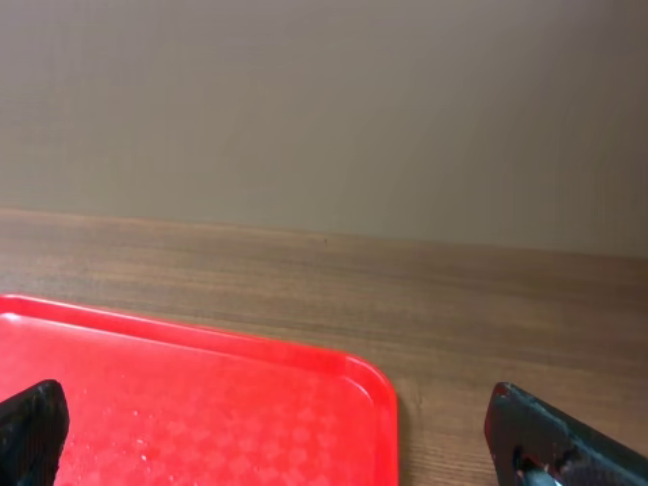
<question>Depth to the tray at (207, 407), please. Answer in inches. No need to be exact. Just the number.</question>
<answer>13</answer>
<question>Is the tray at (207, 407) sitting left or right of the fingertips?</question>
<answer>left</answer>
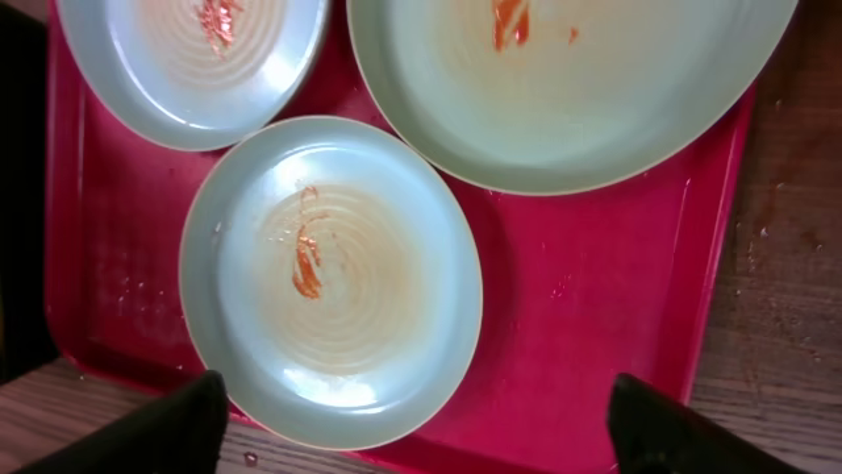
<question>Depth to the top plate at (545, 94), please. Answer in inches. No need to be exact. Just the number.</question>
<answer>8</answer>
<question>Is the top plate at (545, 94) sitting left or right of the fingertips?</question>
<answer>right</answer>
